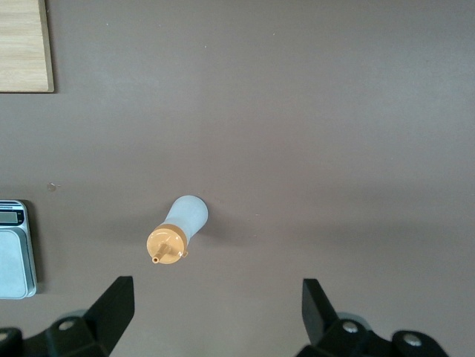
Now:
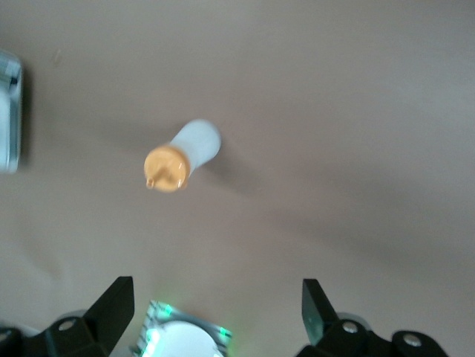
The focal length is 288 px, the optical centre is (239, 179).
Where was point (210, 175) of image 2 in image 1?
[207, 239]
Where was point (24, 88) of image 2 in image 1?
[30, 222]
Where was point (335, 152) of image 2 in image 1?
[303, 181]
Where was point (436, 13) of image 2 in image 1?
[330, 56]
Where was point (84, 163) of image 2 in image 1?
[95, 268]
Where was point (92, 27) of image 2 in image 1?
[75, 153]
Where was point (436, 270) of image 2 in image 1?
[435, 251]
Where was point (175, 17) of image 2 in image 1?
[138, 124]
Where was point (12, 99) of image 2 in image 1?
[20, 234]
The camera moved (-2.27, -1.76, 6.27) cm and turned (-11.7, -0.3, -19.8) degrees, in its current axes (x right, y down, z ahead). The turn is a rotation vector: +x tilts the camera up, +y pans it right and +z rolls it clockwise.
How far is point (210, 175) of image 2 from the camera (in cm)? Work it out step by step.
Same point in image 1: (207, 239)
Lens distortion: small
With the camera's turn undone = (207, 239) rotated by (11.7, 0.3, 19.8) degrees = (201, 167)
Parallax in x = 201 - 210 = -9 px, too small to triangulate
Depth: about 50.9 cm
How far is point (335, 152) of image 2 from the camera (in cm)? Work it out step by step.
Same point in image 1: (303, 181)
Lens distortion: small
With the camera's turn undone = (303, 181) rotated by (11.7, 0.3, 19.8) degrees = (311, 145)
Parallax in x = 311 - 335 = -24 px
Pixels from centre = 311 - 239 = 72 px
Depth = (focal length * move right - pixels from centre * move ahead) / parallax = (288 * (-2.27) - 72 * 6.27) / (-24) = (-653.76 - 451.44) / (-24) = -1105.2 / (-24) = 46.1 cm
